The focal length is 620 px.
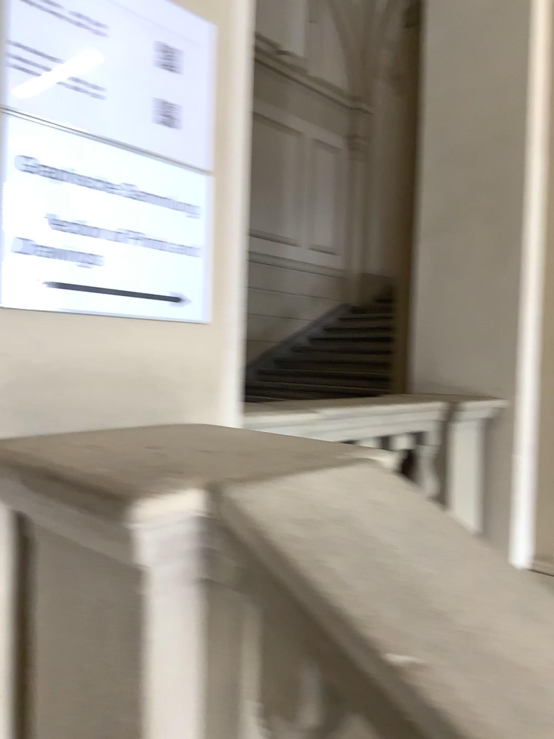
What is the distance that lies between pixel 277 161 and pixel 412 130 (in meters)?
2.00

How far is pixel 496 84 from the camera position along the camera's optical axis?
293 cm

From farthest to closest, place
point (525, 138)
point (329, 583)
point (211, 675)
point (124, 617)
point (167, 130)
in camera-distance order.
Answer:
point (525, 138), point (167, 130), point (124, 617), point (211, 675), point (329, 583)

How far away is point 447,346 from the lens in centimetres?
294

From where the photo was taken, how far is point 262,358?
1.32 m

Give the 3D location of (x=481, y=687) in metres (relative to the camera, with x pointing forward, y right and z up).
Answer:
(0.47, 0.16, -0.25)

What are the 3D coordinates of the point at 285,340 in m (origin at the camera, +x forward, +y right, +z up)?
(1.36, 0.02, 0.05)

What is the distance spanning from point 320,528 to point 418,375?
8.31ft

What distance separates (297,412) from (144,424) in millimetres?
605

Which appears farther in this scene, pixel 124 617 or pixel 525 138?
pixel 525 138

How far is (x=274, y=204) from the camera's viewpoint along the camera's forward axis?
1.29 m

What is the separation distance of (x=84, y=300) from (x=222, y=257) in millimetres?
276

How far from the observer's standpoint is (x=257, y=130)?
1246mm

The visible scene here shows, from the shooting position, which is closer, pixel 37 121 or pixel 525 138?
pixel 37 121

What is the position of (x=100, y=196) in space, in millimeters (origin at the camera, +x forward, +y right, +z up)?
(1084, -308, 291)

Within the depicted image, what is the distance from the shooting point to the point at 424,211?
299cm

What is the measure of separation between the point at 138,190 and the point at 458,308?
2131 millimetres

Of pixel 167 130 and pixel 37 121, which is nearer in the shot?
pixel 37 121

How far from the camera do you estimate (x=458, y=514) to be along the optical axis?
2736mm

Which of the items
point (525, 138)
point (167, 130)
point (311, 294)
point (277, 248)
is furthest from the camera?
point (525, 138)

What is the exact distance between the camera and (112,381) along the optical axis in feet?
3.78

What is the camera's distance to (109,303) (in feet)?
3.62

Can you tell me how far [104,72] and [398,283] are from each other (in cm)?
222
